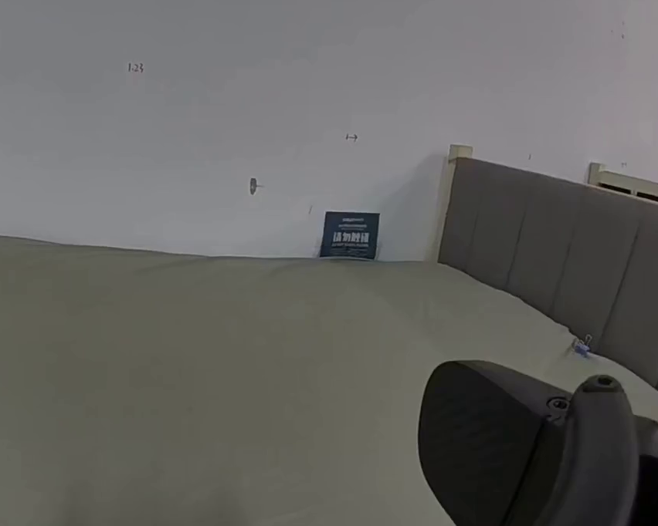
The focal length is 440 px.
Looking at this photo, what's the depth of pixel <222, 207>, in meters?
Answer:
1.139 meters
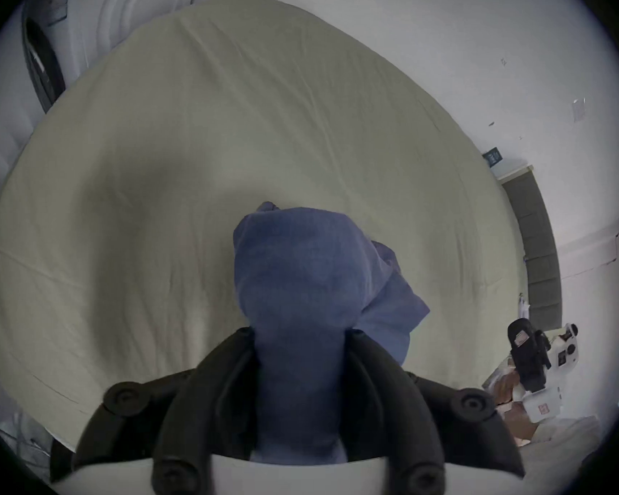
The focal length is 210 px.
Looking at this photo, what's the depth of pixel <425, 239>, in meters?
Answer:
0.288 meters
